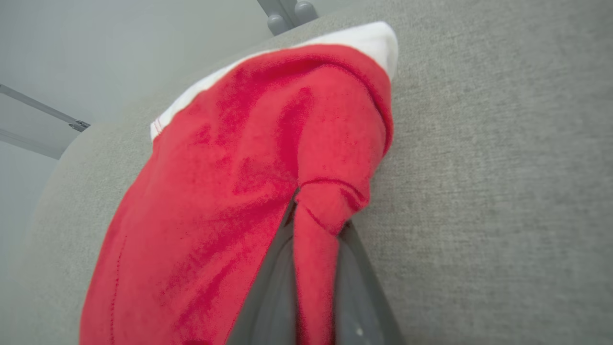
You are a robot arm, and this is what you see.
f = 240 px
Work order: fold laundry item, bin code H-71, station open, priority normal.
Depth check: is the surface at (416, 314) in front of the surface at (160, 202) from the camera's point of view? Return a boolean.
true
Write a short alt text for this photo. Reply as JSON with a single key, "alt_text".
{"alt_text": "Red cloth with a white edge, bunched up at a gripper's fingers above a grey textured surface"}
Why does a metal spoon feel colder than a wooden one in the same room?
Metal conducts heat away from your hand faster than wood does, so it feels colder even at the same temperature.
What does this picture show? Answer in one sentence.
It shows a close view of red cloth with white trim, pinched at the end of a gripper over a grey surface.
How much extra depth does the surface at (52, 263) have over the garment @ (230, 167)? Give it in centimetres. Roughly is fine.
About 12 cm further away.
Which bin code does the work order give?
The work order gives bin code H-71.
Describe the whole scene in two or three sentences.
A piece of red fabric with a white edge is bunched and folded at the tips of a dark gripper. It lies over a grey, textured surface. The background at the upper left is a plain pale grey with a few thin metallic-looking parts.
